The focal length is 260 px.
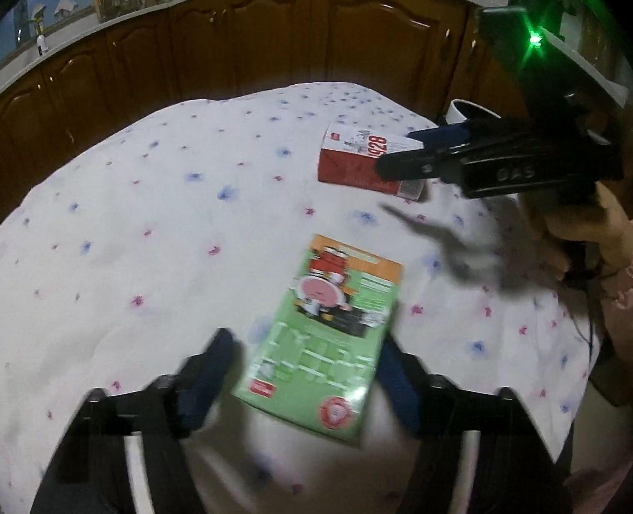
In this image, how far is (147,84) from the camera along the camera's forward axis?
0.918 meters

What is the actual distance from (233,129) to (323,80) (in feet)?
2.214

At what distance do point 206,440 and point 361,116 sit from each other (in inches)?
13.34

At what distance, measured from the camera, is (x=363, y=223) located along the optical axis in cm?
17.6

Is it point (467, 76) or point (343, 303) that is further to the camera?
point (467, 76)

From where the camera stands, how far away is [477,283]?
0.153 meters

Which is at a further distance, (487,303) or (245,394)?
(487,303)

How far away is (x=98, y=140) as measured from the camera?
0.858 m

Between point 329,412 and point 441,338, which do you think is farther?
point 441,338

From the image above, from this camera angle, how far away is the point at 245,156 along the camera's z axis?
0.215 metres

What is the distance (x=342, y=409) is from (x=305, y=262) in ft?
0.216

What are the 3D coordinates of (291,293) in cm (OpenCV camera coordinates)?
(-1.1, 1.6, 10.9)

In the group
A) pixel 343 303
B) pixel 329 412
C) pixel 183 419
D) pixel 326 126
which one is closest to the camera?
pixel 183 419

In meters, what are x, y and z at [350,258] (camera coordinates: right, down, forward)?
(0.016, 0.000, 0.123)

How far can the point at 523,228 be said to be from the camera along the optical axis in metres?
0.192

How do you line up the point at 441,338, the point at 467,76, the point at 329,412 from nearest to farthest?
1. the point at 329,412
2. the point at 441,338
3. the point at 467,76

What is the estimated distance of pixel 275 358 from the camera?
3.67 inches

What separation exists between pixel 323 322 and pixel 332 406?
0.035 meters

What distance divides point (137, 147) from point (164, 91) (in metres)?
1.321

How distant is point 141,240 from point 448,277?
0.213 m

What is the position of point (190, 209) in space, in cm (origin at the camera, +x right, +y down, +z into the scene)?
(-9.2, -3.6, 17.3)

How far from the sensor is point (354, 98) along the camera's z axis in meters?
0.311

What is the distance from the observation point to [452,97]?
0.533 metres
